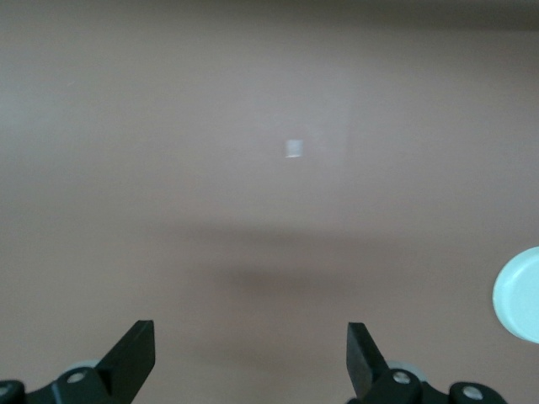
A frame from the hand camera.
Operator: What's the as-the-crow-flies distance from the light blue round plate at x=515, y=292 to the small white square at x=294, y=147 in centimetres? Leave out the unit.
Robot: 45.5
